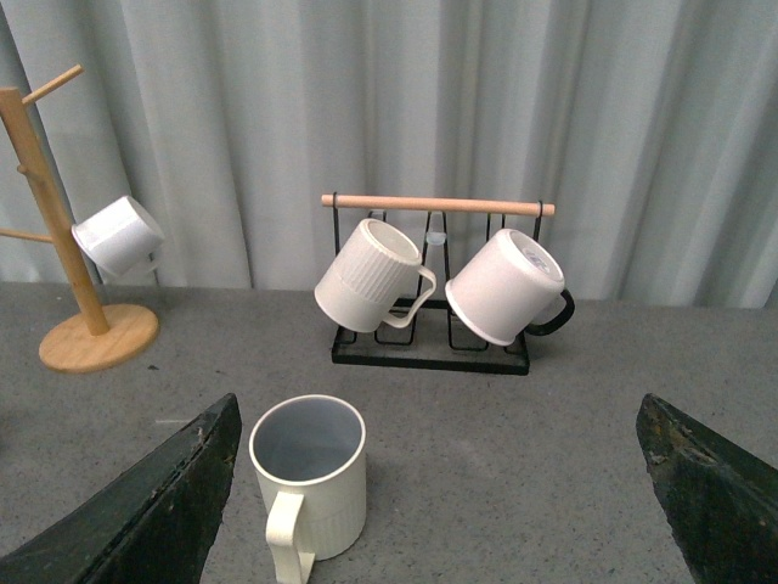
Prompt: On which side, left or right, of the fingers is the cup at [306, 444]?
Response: left

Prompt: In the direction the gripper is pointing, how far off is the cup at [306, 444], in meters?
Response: 0.210 m

